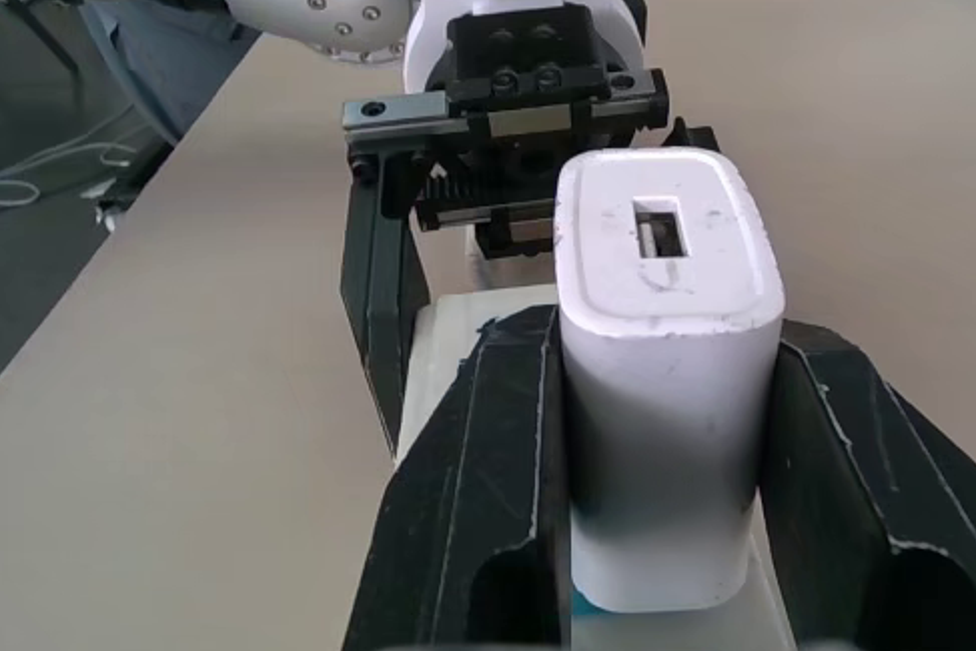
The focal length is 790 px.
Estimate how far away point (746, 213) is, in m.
0.091
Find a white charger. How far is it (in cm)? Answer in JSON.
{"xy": [662, 363], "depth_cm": 7.7}
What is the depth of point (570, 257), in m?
0.085
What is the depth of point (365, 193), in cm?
18.8
